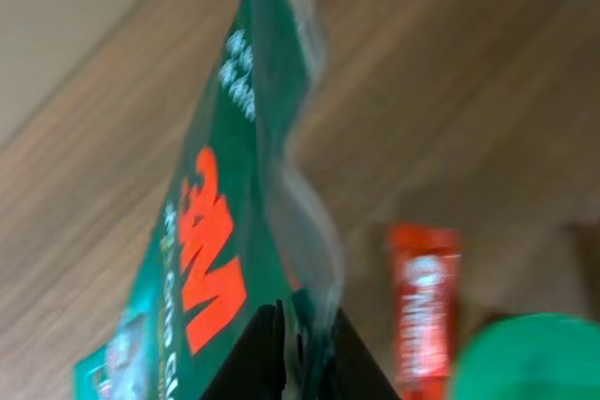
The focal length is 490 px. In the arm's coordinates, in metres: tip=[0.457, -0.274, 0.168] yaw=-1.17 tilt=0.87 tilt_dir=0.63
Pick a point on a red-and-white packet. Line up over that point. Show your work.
Red-and-white packet: pixel (428, 249)
Going straight down, the gripper lands at: (299, 327)
Error right in the image ≈ 0.023 m
Error up in the image ≈ 0.048 m
Image right, in the arm's axes = (cos(yaw), sin(yaw)) = (cos(-1.17), sin(-1.17)) = (0.390, -0.921)
Image up, in the arm's axes = (-sin(yaw), cos(yaw)) = (0.921, 0.390)
Move = error right × image right + error up × image up = 0.023 × (0.390, -0.921) + 0.048 × (0.921, 0.390) = (0.053, -0.002) m
Goal = tip + move = (0.457, -0.274) + (0.053, -0.002) = (0.510, -0.276) m
Length of the move = √(0.053² + (-0.002)²) = 0.053 m
Lined up before the move (within 0.02 m)? 0.053 ≥ 0.02, so no
